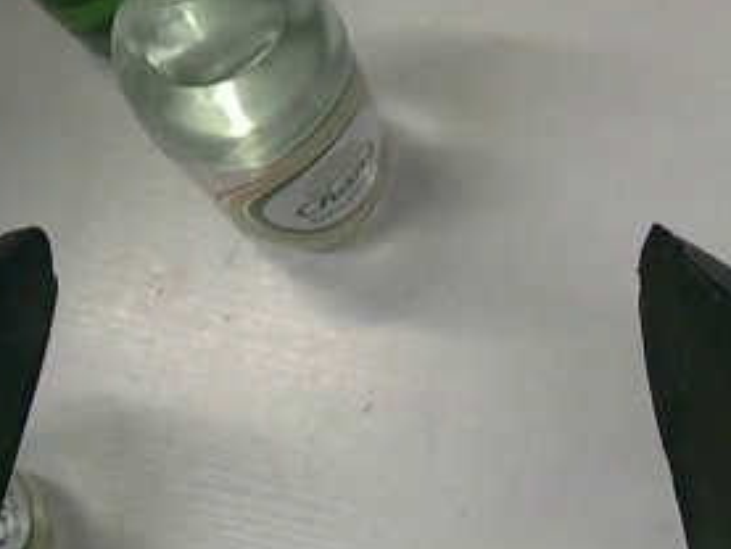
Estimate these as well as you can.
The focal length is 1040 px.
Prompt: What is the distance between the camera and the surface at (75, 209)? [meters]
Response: 0.397 m

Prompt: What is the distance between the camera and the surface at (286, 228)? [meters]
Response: 0.330 m

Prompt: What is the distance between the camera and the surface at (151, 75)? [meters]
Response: 0.263 m

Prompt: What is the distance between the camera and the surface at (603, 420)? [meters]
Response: 0.343 m

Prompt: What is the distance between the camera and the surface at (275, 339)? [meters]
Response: 0.370 m

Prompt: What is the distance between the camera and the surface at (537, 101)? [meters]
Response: 0.377 m

